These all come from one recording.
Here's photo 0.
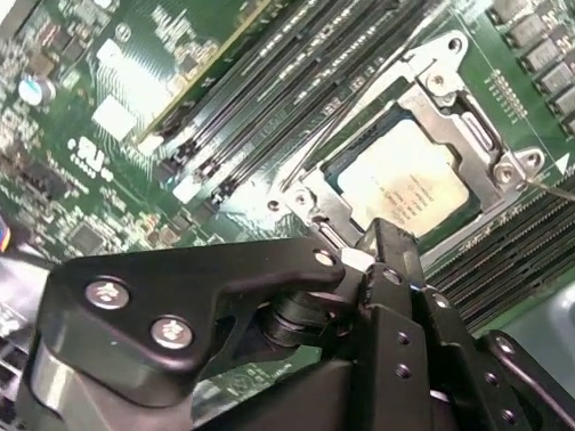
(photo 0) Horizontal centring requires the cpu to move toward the left.
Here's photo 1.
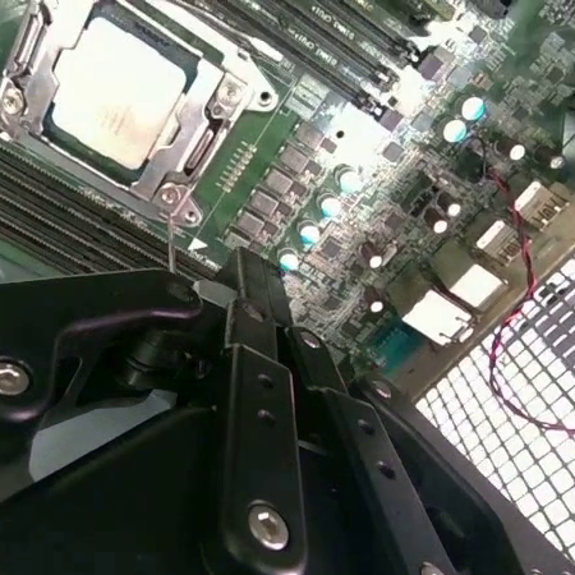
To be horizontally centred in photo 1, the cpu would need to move right.
